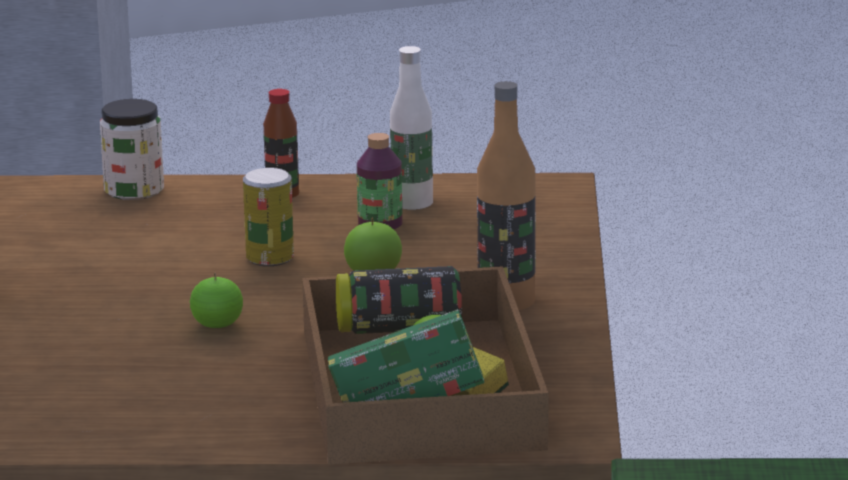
For my depth test, please say which of the bottle at (281, 137) and the jar at (395, 297) is the farther object.
(A) the jar
(B) the bottle
(B) the bottle

Please report the distance between the lens and the box at (409, 363).
(A) 7 ft
(B) 11 ft
(C) 15 ft
(B) 11 ft

In this picture, how far from the camera is pixel (383, 400)?
(A) 23 ft
(B) 5 ft
(C) 11 ft
(D) 49 ft
(C) 11 ft

What's the camera depth reading for pixel (60, 470)?
(A) 17 ft
(B) 11 ft
(C) 7 ft
(B) 11 ft

Estimate the camera's range to pixel (630, 251).
(A) 39 ft
(B) 18 ft
(B) 18 ft

I want to know how far pixel (318, 290) is from the camera.
(A) 12 ft
(B) 61 ft
(C) 35 ft
(D) 20 ft
(A) 12 ft

